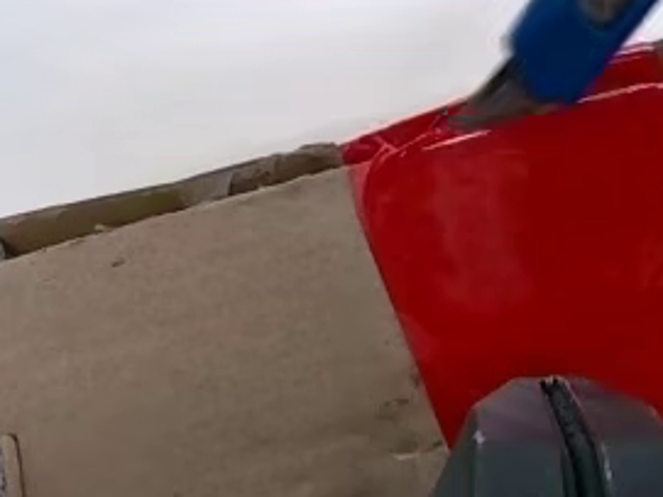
Q: Range to the spot at pixel (522,231)?
A: ~12.4 cm
Q: Range to the spot at pixel (615,463)?
A: ~6.8 cm
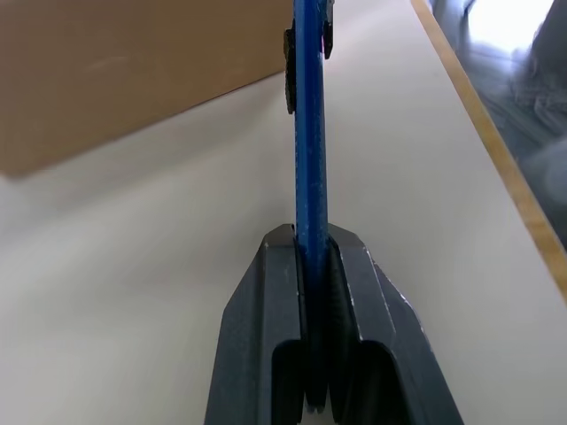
Q: Range to the spot at pixel (209,108)?
A: ~16.0 cm
Q: Range to the spot at pixel (94,99)?
A: ~14.3 cm
